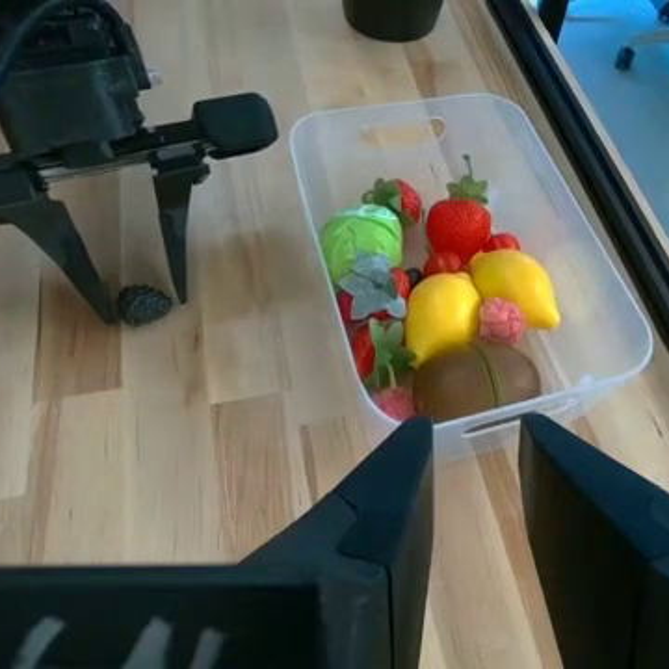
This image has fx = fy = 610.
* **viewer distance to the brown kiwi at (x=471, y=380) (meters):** 0.30
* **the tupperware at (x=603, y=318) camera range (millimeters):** 330
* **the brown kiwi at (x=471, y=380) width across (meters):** 0.04
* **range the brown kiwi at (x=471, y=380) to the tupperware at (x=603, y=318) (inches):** 3
